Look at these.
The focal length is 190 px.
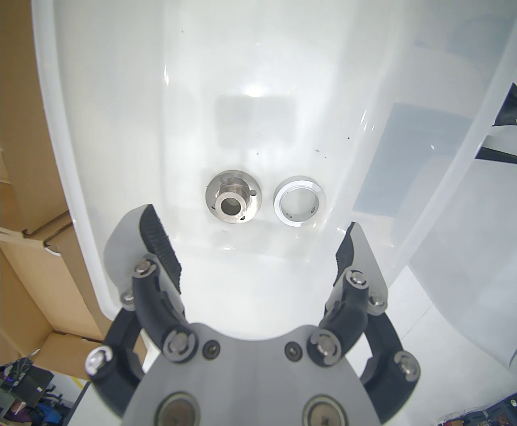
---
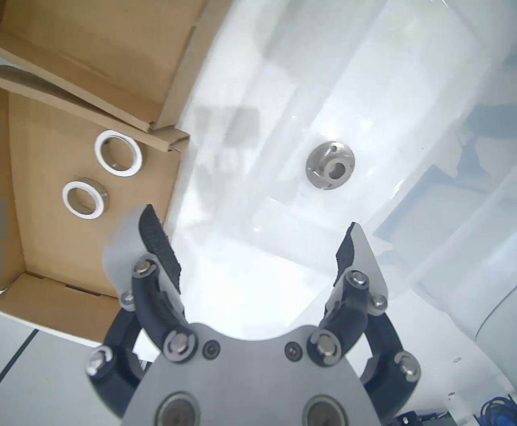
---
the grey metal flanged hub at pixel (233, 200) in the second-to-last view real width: 5.5 centimeters
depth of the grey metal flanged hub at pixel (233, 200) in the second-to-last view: 18.2 centimeters
